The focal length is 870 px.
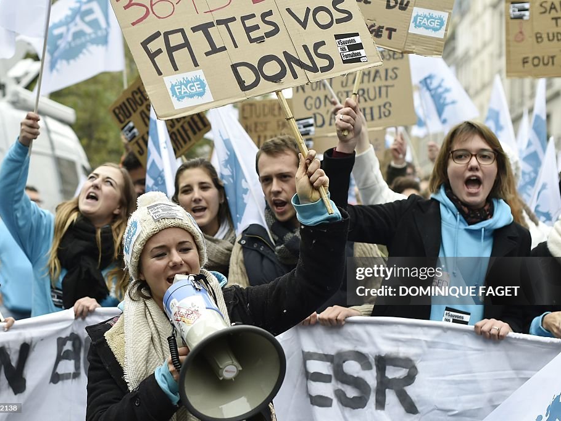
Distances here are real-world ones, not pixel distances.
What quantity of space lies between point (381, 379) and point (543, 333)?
69cm

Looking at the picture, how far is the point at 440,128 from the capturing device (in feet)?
29.0

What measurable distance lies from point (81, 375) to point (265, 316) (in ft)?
4.73

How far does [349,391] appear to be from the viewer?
12.1 feet

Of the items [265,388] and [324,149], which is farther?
[324,149]

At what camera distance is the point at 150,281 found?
272cm

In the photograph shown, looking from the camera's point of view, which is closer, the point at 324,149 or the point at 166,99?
the point at 166,99

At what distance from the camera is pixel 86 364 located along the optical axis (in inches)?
156

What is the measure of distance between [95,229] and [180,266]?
6.19 ft

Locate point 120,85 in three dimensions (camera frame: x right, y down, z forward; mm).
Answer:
(-4304, -3352, 23414)

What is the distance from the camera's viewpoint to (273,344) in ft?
7.96

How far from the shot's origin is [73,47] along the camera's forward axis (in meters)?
7.14

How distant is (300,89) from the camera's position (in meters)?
6.69

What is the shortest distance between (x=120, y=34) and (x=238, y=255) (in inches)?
150

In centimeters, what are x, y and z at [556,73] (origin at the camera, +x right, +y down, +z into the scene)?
(182, -90, 573)

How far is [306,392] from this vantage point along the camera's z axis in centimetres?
378

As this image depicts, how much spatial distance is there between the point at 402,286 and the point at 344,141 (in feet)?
2.44

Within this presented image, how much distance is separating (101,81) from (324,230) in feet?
71.5

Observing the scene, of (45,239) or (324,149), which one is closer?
(45,239)

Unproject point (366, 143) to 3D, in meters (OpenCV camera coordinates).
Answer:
(0.41, -0.32, 4.11)

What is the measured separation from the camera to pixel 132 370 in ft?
8.54

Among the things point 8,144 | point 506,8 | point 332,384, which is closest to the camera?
point 332,384

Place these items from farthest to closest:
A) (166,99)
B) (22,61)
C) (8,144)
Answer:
(22,61)
(8,144)
(166,99)
